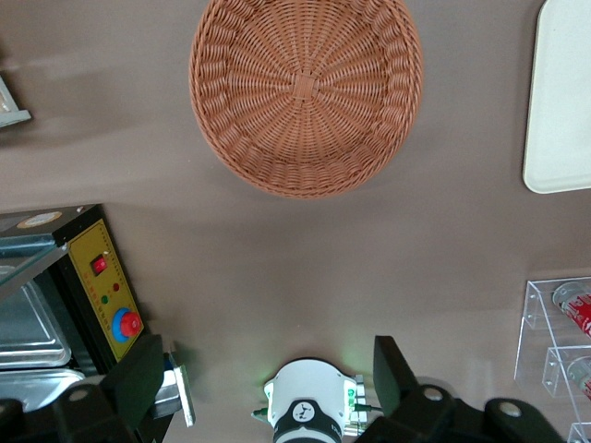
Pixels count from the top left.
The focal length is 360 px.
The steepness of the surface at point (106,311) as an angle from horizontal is 85°.
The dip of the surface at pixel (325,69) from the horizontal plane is 2°.
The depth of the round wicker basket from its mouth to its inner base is 4.5 centimetres.
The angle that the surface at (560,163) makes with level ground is 0°.
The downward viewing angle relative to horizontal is 65°.
